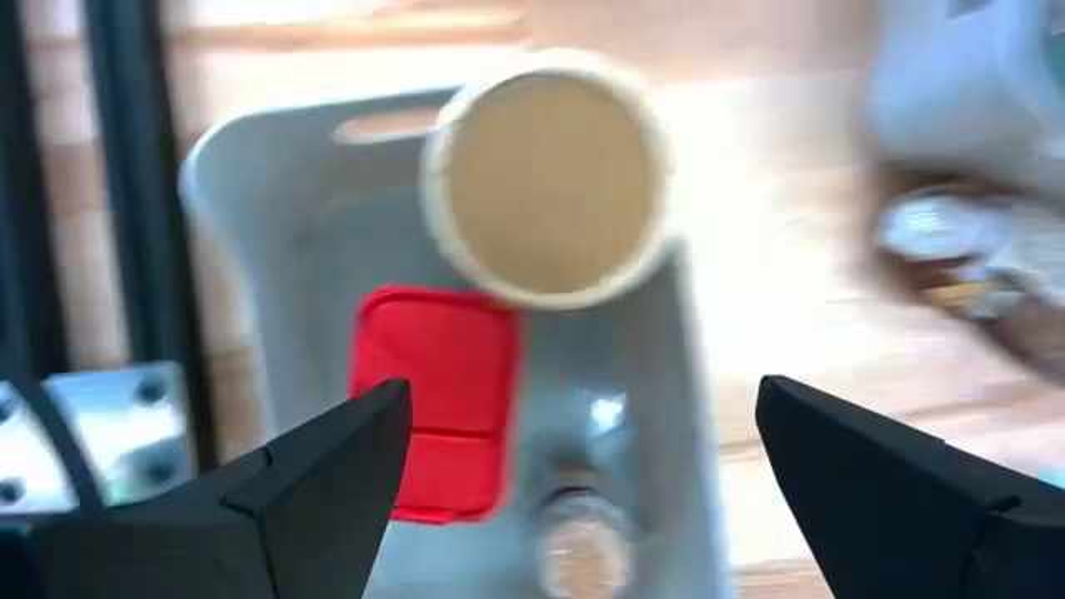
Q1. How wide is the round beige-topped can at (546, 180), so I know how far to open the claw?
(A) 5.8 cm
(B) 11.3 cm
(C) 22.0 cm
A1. (A) 5.8 cm

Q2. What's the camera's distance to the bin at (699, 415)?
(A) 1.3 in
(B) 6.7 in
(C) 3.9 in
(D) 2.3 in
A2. (B) 6.7 in

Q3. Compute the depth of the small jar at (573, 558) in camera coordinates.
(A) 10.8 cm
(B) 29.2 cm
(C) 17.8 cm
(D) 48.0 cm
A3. (C) 17.8 cm

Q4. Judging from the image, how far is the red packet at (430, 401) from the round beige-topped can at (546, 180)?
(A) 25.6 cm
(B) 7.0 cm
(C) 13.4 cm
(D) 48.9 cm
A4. (B) 7.0 cm

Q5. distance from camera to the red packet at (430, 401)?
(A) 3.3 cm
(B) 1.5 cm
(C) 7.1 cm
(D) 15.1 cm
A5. (D) 15.1 cm

